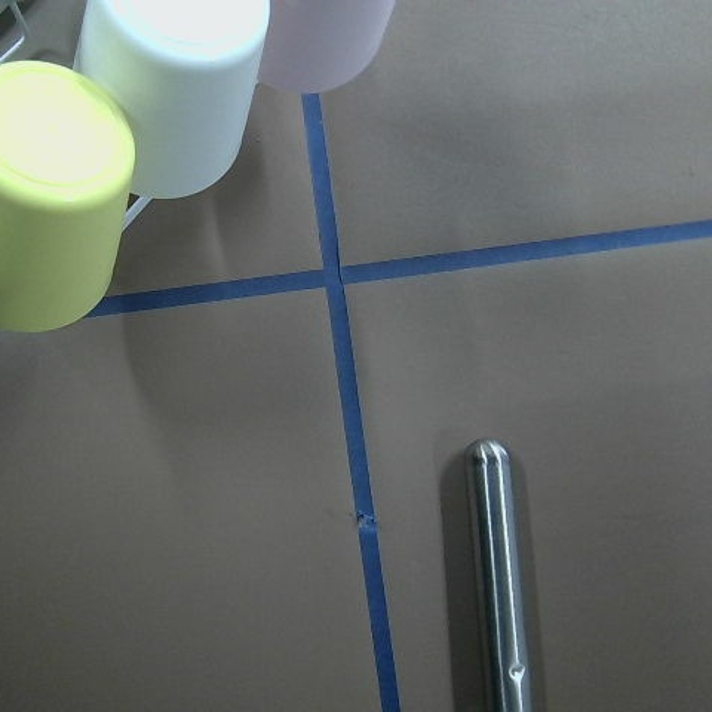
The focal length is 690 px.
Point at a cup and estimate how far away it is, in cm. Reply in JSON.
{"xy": [36, 166], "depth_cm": 21.4}
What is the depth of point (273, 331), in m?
0.371
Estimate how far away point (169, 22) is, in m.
0.216
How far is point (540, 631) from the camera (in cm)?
37.6
